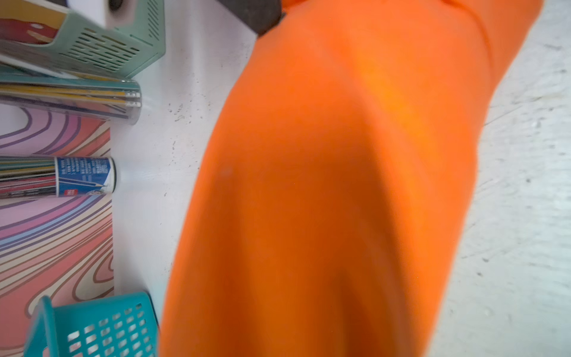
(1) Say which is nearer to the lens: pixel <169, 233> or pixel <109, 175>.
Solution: Pixel <169, 233>
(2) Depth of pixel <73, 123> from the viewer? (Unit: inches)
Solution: 15.4 inches
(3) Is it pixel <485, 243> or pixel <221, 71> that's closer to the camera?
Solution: Pixel <485, 243>
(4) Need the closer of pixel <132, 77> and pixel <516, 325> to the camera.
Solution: Pixel <516, 325>
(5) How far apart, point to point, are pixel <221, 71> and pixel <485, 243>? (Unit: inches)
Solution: 9.7 inches
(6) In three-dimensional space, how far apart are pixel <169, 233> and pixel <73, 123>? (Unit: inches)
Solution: 12.9 inches
